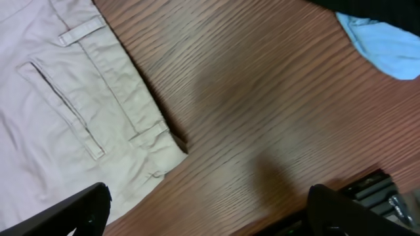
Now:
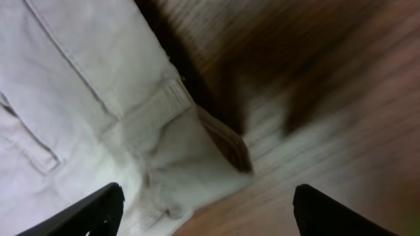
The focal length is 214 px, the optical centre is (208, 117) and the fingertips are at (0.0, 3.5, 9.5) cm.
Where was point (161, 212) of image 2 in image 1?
[150, 175]
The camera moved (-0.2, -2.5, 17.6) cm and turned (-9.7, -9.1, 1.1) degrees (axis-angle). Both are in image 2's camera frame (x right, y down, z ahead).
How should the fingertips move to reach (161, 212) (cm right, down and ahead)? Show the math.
Same point in image 1: (150, 175)
Lens distortion: small
With the camera's turn undone = (150, 175) rotated by (9.7, 9.1, -1.1) degrees = (187, 137)
Parallax in y = 137 - 212 = -75 px
Pixels from centre = 137 - 117 = 20 px
Depth = (focal length * move down - pixels from centre * move ahead) / parallax = (214 * (-2.5) - 20 * 17.6) / (-75) = (-535 - 352) / (-75) = -887 / (-75) = 11.8 cm
Right of the camera = (x - centre x) * depth / focal length = (161 - 208) * 11.8 / 214 = -2.6 cm
Down from the camera = (y - centre y) * depth / focal length = (212 - 117) * 11.8 / 214 = 5.2 cm
Offset = (right, down, depth) - fingertips = (-2.6, 5.2, 11.8) - (0.0, 3.5, 9.5) = (-2.6, 1.7, 2.3) cm
Would the fingertips close on that exact spot? no
